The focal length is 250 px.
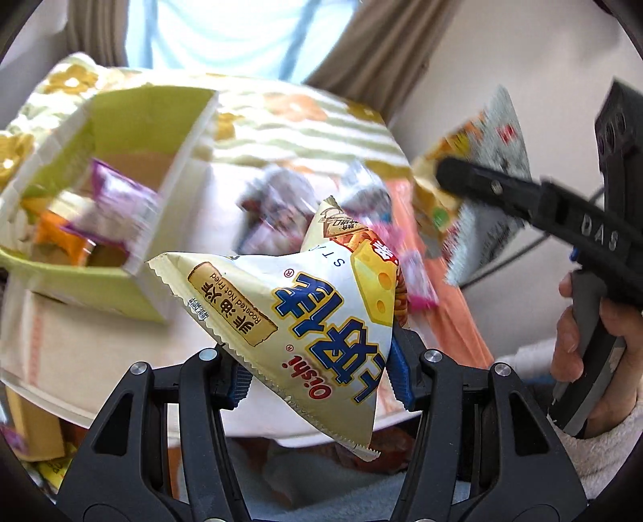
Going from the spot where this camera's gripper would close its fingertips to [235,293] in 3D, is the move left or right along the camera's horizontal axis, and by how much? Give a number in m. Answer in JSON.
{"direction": "left", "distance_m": 0.027}

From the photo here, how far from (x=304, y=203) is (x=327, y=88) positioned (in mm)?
1193

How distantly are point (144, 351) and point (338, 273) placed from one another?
22.9cm

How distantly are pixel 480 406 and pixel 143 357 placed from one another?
27.0cm

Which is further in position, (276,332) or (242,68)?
(242,68)

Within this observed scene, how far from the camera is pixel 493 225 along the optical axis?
0.106m

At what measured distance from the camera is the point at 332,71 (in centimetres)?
107.7

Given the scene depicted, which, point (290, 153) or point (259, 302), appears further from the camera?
point (290, 153)

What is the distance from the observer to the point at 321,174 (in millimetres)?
726

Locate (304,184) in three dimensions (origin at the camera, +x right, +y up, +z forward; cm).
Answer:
(-2.3, 8.2, 31.6)

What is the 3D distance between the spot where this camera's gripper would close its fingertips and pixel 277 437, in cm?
16.3

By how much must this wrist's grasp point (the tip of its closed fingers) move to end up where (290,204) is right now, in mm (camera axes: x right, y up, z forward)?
(-37, 85, 155)

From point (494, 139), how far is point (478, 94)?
0.932m

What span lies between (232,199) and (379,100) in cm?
122.6

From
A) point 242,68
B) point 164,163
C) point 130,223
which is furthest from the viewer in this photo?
point 242,68

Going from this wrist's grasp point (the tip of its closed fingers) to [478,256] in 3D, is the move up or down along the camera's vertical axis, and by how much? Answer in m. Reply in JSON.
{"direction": "up", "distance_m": 0.030}

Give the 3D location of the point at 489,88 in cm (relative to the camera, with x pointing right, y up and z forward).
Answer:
(62.3, 59.1, 62.3)

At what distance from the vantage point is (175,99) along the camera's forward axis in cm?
28.2

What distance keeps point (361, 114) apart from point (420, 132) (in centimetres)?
30.9

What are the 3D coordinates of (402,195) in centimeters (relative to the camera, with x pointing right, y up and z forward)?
(16.0, 10.5, 47.3)

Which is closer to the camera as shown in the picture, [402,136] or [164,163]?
[164,163]

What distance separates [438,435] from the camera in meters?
0.045

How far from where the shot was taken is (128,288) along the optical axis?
0.136 metres

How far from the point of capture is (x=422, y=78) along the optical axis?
0.978 meters

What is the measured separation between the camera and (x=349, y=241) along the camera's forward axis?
10.6 cm

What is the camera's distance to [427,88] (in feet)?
3.145

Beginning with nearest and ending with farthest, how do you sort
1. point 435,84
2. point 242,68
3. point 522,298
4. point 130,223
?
point 130,223
point 522,298
point 435,84
point 242,68
